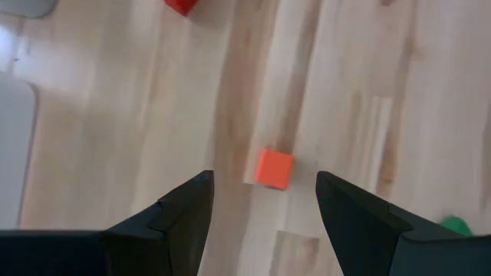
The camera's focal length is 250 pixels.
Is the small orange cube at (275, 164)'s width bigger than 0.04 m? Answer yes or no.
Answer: no
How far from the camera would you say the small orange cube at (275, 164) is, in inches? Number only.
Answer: 8.9
